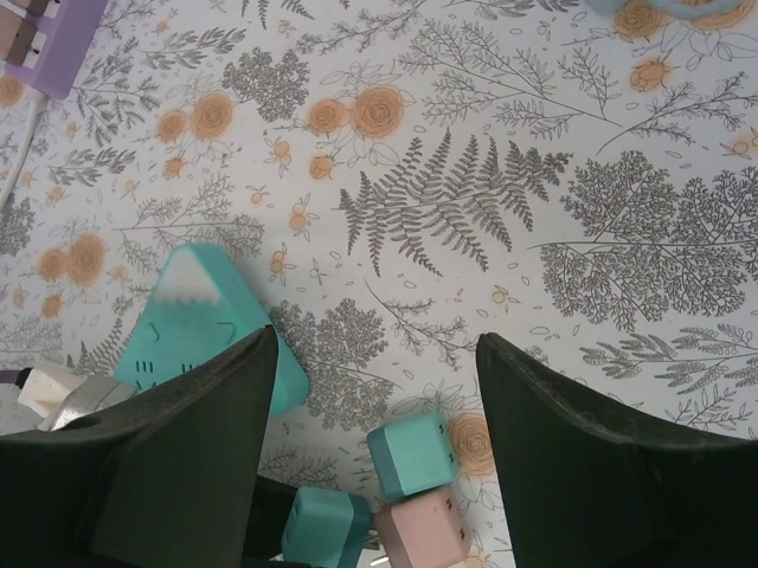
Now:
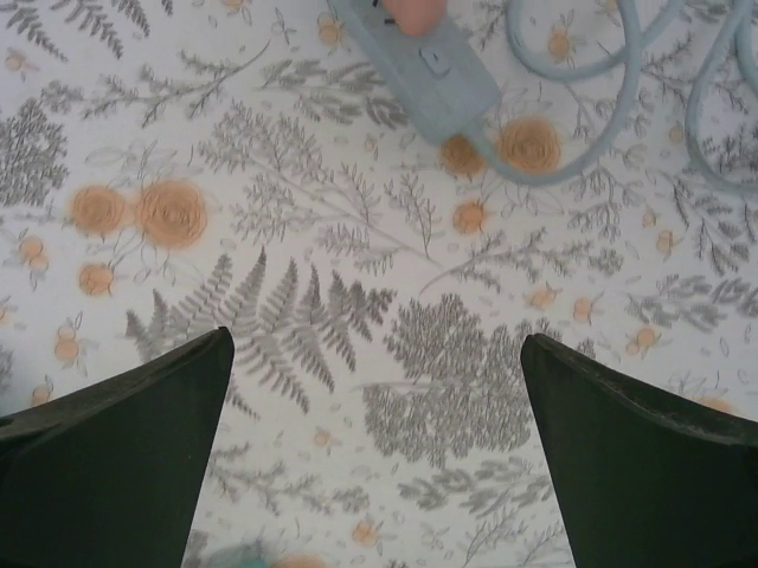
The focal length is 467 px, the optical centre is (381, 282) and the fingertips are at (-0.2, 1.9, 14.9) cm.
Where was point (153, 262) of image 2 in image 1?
[362, 149]
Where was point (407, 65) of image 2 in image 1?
out of view
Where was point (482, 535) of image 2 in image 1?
[687, 416]
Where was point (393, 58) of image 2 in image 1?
out of view
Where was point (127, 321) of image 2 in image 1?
[340, 197]
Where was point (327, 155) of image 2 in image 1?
[503, 45]
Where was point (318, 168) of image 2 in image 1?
[495, 57]
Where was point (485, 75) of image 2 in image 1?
out of view
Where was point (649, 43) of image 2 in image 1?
out of view
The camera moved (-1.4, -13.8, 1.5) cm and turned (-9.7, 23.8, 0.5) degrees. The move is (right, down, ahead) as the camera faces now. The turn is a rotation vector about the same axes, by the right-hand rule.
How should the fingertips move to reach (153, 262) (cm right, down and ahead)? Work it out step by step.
Match in image 1: (362, 149)
Lens distortion: small
Corrected for the turn = (362, 149) rotated by (9.7, -23.8, -0.5) degrees = (140, 36)
Shift in y = 36 - 262 = -226 px
Pixels from centre = 36 - 282 = -246 px
Depth = (focal length * move down - pixels from centre * move ahead) / shift = (467 * (-13.8) - (-246) * 1.5) / (-226) = (-6444.6 - (-369)) / (-226) = -6075.6 / (-226) = 26.9 cm
Right of the camera = (x - centre x) * depth / focal length = (153 - 381) * 26.9 / 467 = -13.1 cm
Down from the camera = (y - centre y) * depth / focal length = (262 - 282) * 26.9 / 467 = -1.2 cm
From the fingertips = (right, down, depth) - fingertips = (-13.1, -1.2, 26.9) - (-0.2, 1.9, 14.9) = (-12.9, -3.1, 12.0) cm
Would closing now pinch that exact spot? no
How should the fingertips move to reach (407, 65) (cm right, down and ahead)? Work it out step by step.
Match in image 1: out of view, so can't triangulate
Depth ≈ 24.9 cm
Right of the camera = (x - centre x) * depth / focal length = (407 - 381) * 24.9 / 467 = 1.4 cm
Down from the camera = (y - centre y) * depth / focal length = (65 - 282) * 24.9 / 467 = -11.6 cm
From the fingertips = (right, down, depth) - fingertips = (1.4, -11.6, 24.9) - (-0.2, 1.9, 14.9) = (1.6, -13.5, 10.0) cm
Would closing now pinch that exact spot? no
